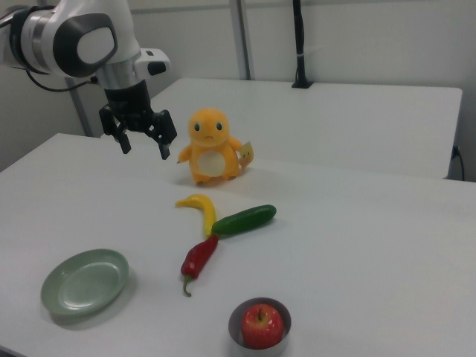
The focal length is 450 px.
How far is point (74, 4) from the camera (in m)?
0.667
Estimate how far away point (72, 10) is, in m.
0.663
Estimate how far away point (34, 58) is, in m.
0.677
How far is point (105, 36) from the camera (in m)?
0.688
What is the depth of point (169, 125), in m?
0.854
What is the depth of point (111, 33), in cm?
69.9
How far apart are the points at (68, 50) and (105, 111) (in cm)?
23.0
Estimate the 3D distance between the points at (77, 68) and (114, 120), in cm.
23.7
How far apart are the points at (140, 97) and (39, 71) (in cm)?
17.3
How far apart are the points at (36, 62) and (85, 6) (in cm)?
11.3
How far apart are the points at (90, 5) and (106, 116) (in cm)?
24.5
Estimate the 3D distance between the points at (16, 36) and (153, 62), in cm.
21.6
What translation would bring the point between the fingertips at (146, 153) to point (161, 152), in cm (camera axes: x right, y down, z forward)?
3.8, -0.1, -3.6
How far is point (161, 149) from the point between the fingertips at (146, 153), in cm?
5.6
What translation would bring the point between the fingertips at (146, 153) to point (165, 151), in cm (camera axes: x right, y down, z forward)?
4.5, -0.2, -3.5
